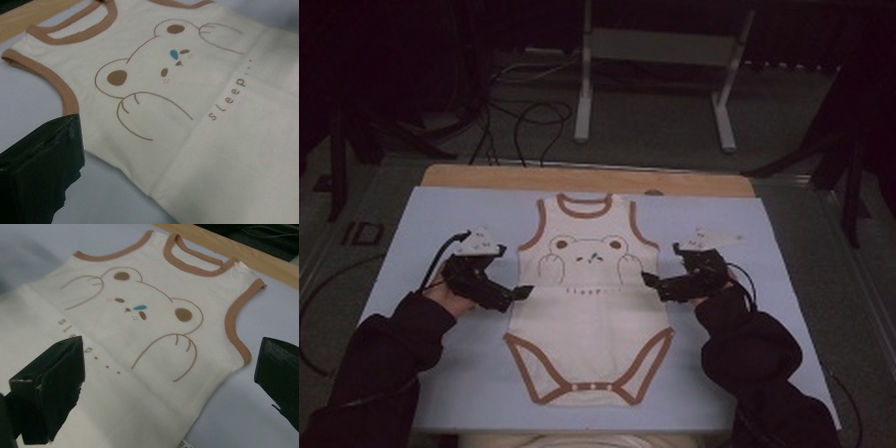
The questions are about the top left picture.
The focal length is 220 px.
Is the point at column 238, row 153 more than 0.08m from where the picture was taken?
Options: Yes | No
Yes
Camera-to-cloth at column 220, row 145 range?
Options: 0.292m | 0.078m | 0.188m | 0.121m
0.188m
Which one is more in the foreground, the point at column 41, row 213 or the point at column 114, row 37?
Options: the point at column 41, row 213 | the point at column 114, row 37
the point at column 41, row 213
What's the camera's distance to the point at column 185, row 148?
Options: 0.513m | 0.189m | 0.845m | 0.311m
0.189m
